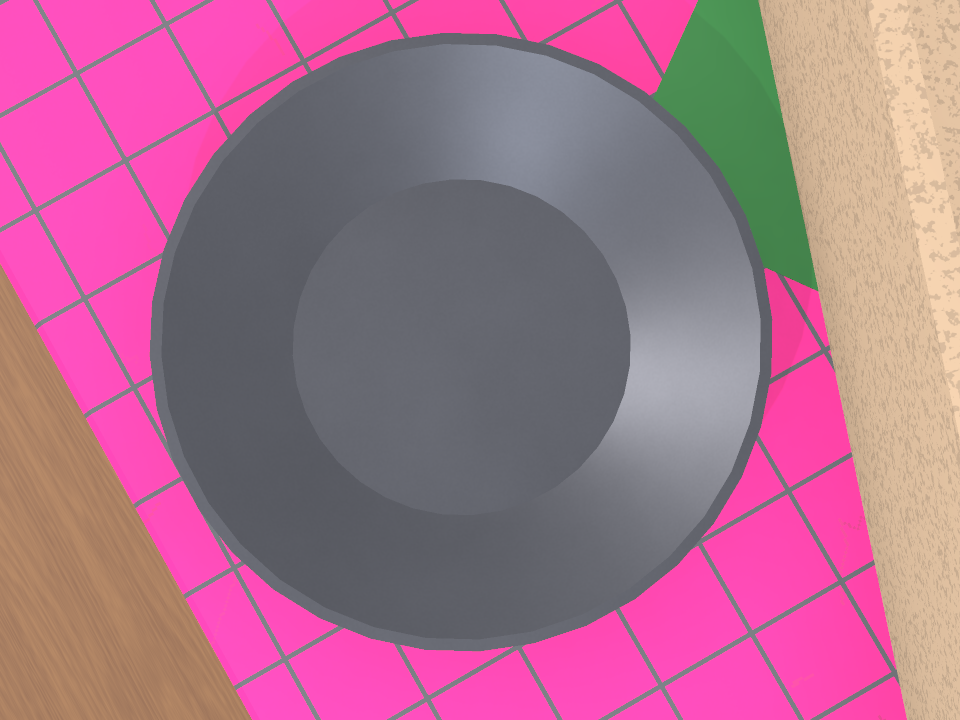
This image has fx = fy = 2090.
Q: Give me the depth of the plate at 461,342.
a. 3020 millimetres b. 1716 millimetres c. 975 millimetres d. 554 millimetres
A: d.
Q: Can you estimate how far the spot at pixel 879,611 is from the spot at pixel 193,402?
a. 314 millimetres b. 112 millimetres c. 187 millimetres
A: c.
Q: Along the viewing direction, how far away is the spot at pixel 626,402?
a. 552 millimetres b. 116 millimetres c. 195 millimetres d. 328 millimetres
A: a.
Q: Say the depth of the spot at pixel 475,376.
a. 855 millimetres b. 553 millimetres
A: b.
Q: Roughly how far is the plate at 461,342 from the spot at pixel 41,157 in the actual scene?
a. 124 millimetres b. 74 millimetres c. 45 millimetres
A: a.
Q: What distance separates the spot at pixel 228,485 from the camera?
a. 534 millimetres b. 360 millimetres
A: a.
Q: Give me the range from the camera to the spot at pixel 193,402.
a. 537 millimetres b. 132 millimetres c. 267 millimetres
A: a.
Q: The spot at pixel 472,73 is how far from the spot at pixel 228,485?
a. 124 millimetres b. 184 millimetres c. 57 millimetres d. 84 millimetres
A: a.
